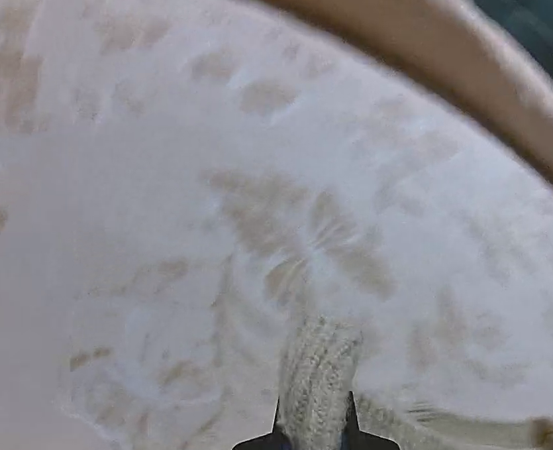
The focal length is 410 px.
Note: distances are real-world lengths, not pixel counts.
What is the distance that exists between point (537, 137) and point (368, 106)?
20.24 inches

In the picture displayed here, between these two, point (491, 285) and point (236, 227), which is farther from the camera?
point (491, 285)

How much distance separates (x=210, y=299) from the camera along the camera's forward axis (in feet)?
0.68

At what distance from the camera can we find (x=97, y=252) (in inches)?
7.66

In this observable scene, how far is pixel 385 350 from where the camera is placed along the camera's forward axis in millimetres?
234

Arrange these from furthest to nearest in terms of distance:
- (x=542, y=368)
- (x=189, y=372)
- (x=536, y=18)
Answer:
(x=536, y=18), (x=542, y=368), (x=189, y=372)

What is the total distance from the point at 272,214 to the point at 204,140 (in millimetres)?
78

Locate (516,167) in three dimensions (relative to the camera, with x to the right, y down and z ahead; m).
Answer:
(0.441, -0.127, 0.666)

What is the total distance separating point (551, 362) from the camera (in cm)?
31.4

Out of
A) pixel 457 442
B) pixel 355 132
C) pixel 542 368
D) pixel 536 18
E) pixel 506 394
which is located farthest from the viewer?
pixel 536 18

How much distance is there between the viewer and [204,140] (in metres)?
0.29

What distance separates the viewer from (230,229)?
9.68 inches

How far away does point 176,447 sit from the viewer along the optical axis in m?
0.15

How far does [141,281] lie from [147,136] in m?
0.12

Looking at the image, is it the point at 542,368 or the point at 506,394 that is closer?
the point at 506,394

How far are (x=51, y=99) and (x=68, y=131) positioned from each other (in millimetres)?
41

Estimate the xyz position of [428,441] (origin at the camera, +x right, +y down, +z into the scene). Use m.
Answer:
(0.085, 0.119, 0.194)

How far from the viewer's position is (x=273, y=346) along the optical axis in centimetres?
20.4

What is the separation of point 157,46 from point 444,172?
34.6 cm

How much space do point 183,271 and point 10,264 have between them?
92 mm

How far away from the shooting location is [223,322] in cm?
20.1

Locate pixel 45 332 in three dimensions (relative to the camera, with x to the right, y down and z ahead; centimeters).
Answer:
(-10.4, 4.2, 15.6)

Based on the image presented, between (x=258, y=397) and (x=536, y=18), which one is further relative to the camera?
(x=536, y=18)
